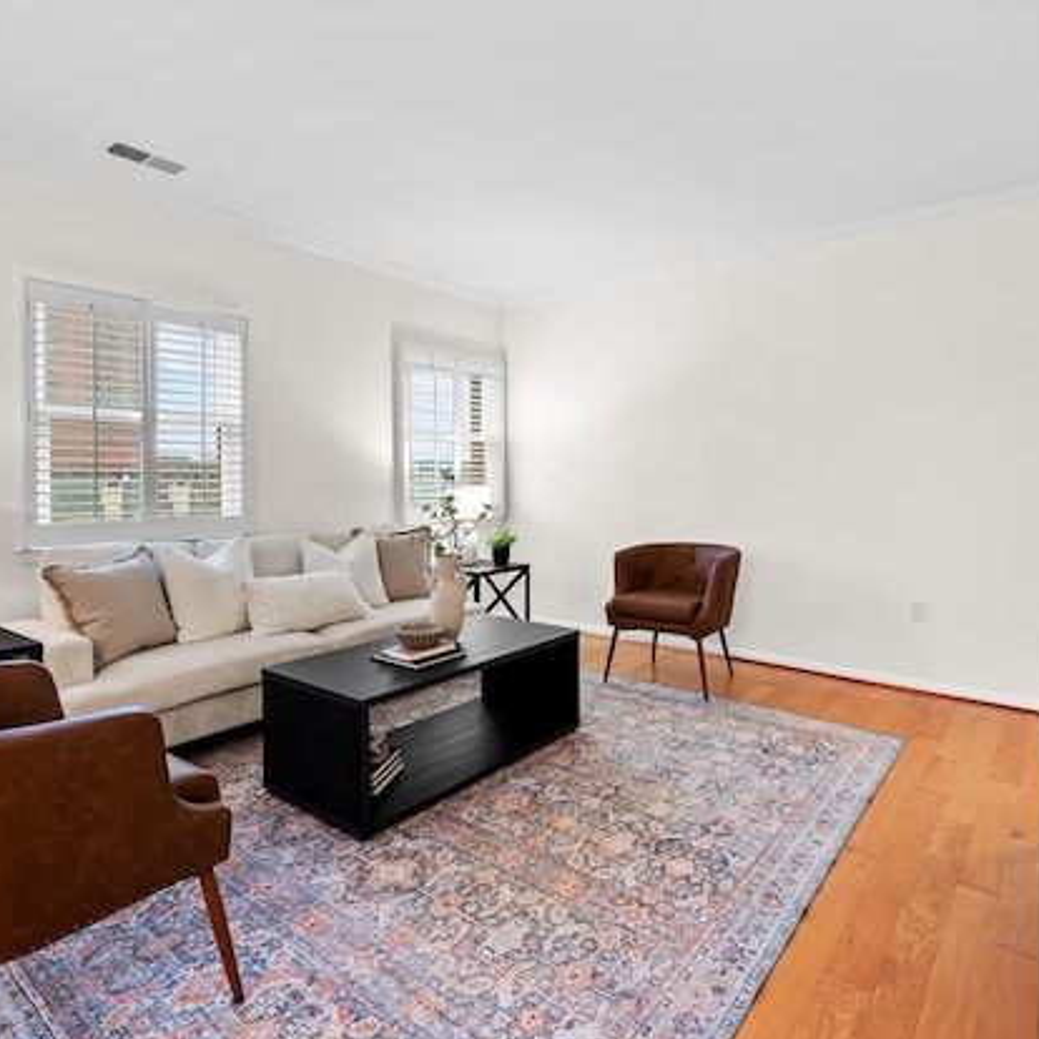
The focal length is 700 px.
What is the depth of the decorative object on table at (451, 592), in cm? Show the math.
Edges: (452, 554), (445, 637)
True size ≈ 36.4 cm
Apparent size = sqrt((452 - 445)^2 + (637 - 554)^2) = 83 px
Distance = focal length * true size / apparent size = 700 * 36.4 / 83 = 307.0 cm
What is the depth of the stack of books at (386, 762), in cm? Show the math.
Edges: (380, 735), (380, 796)
True size ≈ 23.1 cm
Apparent size = 796 - 735 = 61 px
Distance = focal length * true size / apparent size = 700 * 23.1 / 61 = 265.1 cm
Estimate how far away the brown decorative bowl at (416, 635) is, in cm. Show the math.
Edges: (397, 639), (443, 631)
True size ≈ 19.5 cm
Apparent size = sqrt((443 - 397)^2 + (639 - 631)^2) = 47 px
Distance = focal length * true size / apparent size = 700 * 19.5 / 47 = 290.4 cm
